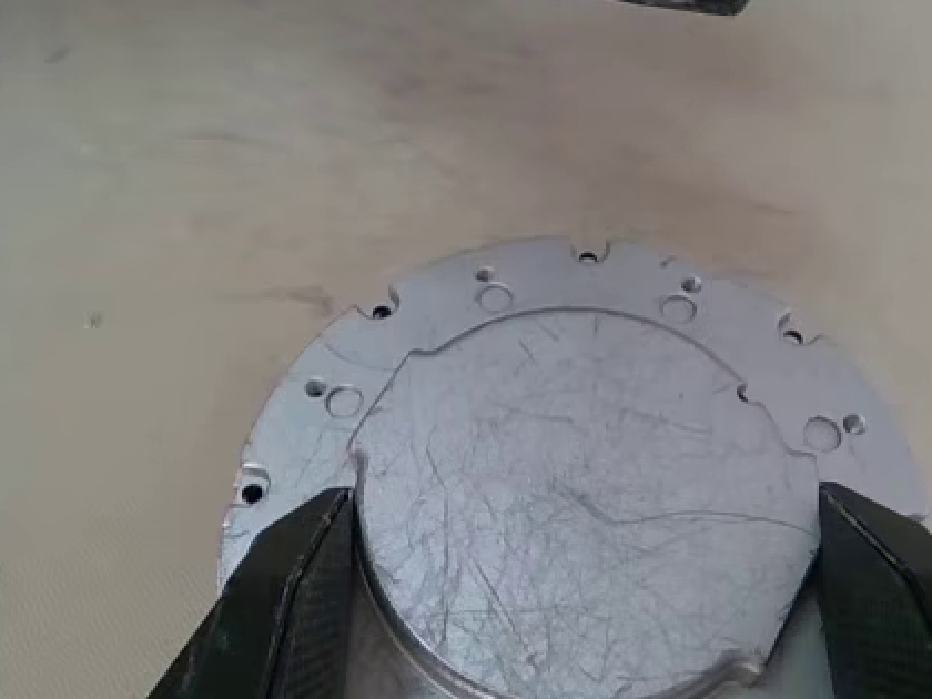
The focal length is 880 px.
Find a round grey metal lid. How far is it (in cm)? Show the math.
Position in the image: (584, 442)
Edge pixels: (236, 489), (818, 640)
Size in pixels = √((818 - 236)² + (640 - 489)²) = 601 px
True size ≈ 7.0 cm
Depth = focal length · true size / size in pixels = 880 · 7.0 / 601 = 10.2 cm
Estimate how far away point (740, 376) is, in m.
0.112
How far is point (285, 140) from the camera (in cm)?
20.6
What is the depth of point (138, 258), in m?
0.185
